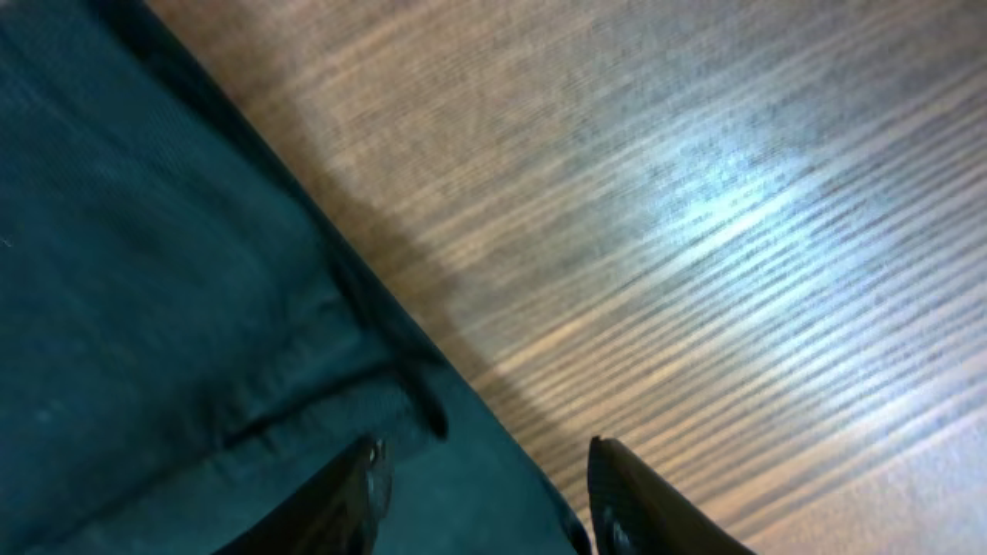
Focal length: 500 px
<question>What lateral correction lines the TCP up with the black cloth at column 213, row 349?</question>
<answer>7.0 centimetres to the left.</answer>
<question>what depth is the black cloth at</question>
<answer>Approx. 12.6 centimetres.</answer>
